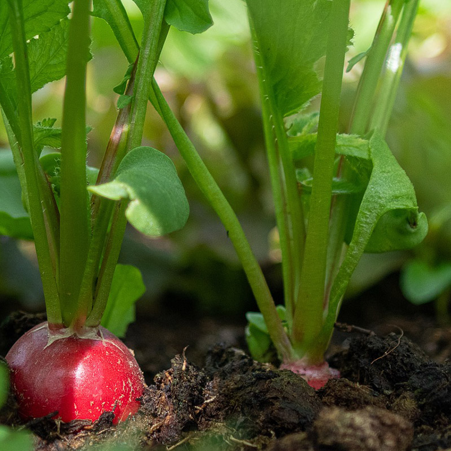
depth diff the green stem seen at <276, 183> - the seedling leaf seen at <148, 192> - 5cm
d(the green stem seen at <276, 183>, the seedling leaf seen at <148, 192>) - 6cm
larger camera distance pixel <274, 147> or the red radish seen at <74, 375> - pixel <274, 147>
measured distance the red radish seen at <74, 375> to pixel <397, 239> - 8cm
